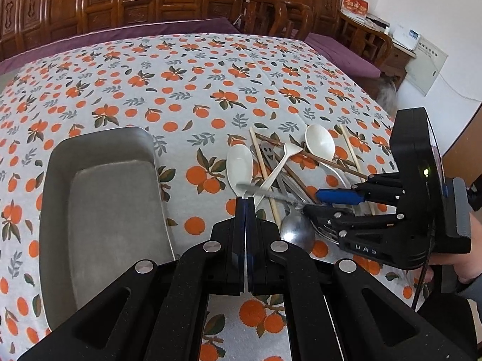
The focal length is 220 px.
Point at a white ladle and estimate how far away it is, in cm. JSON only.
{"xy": [238, 160], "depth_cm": 27.3}
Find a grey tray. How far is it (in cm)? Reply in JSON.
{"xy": [103, 219], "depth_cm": 18.5}
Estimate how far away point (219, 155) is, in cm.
27.9
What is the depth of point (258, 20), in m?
0.871
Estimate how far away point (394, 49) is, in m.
1.183
